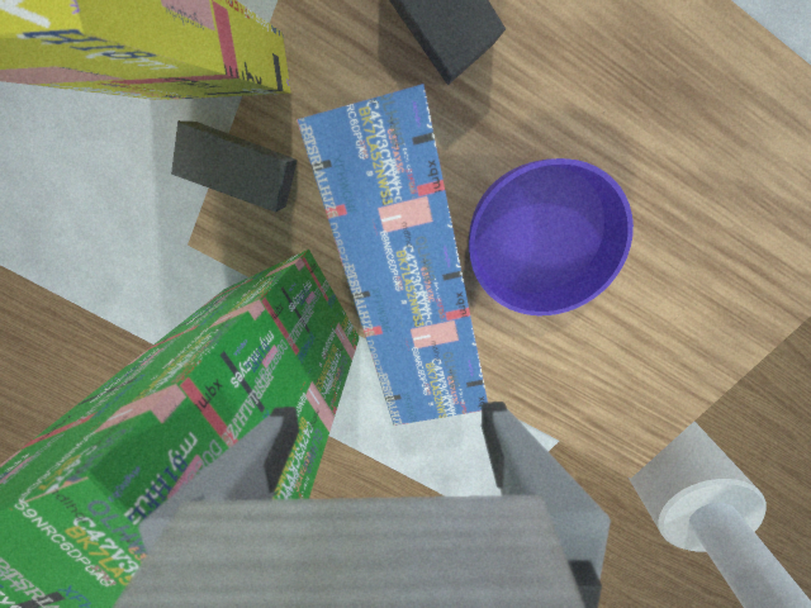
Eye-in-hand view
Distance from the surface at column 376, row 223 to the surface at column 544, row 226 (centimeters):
15
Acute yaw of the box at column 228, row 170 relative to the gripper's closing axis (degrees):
22
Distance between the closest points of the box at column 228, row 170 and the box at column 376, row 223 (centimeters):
4
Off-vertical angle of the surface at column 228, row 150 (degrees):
89
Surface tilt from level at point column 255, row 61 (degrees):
90
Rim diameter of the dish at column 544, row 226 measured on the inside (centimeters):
10
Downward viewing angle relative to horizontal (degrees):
67
